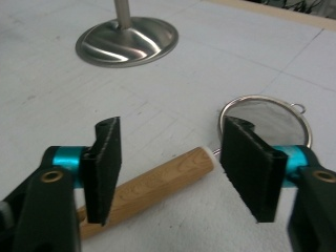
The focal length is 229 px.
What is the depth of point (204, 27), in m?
0.337
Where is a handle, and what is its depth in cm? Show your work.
Location: (156, 184)
Edge pixels: (137, 176), (152, 205)
Span in pixels = sqrt((152 - 137)^2 + (205 - 176)^2) = 33 px
Actual span ≈ 2.1 cm
Depth = focal length * actual span / span in pixels = 229 * 2.1 / 33 = 14.6 cm
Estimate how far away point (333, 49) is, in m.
0.269
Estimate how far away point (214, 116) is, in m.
0.216
